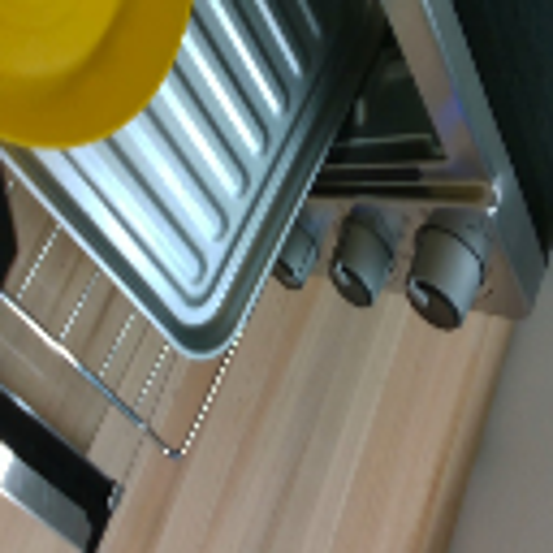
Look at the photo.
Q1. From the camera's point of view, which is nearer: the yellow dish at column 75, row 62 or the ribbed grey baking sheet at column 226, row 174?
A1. yellow dish

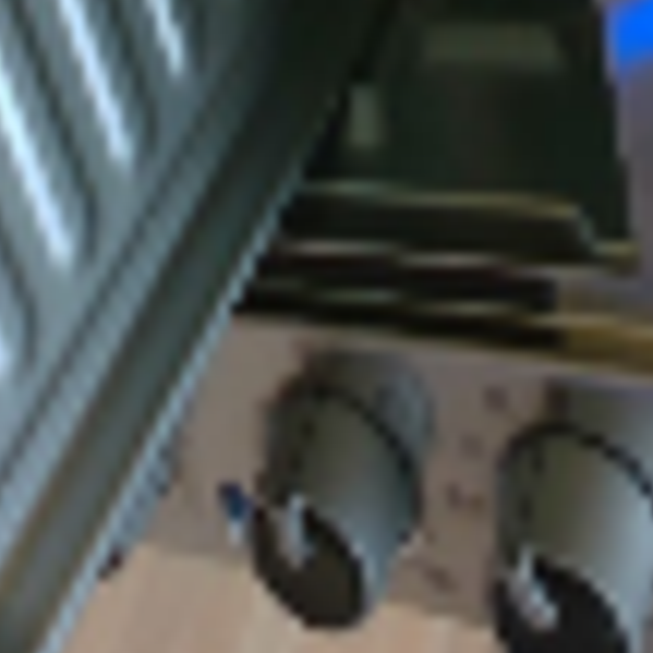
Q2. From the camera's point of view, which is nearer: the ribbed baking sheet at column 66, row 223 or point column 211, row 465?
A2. ribbed baking sheet at column 66, row 223

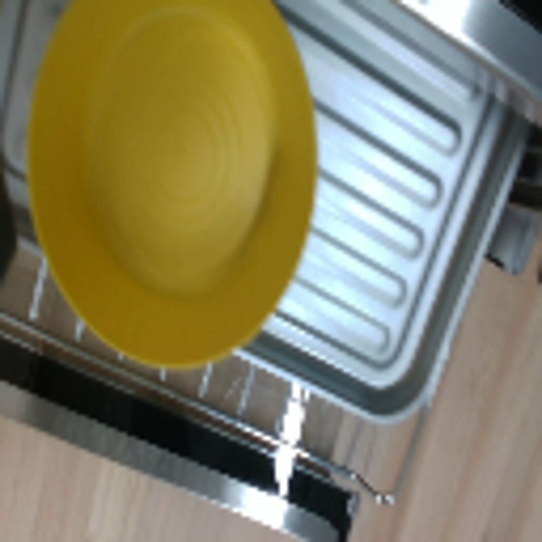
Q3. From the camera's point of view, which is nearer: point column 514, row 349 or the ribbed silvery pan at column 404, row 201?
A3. ribbed silvery pan at column 404, row 201

